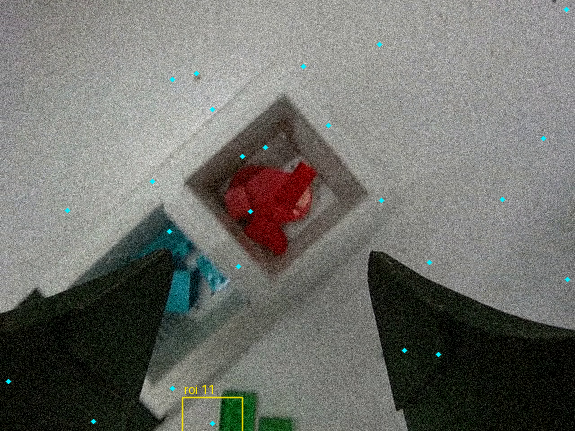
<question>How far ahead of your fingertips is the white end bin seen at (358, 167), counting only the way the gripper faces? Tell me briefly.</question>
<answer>6.5cm forward.</answer>
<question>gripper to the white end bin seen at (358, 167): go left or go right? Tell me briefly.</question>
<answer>Right, judging by the image.</answer>
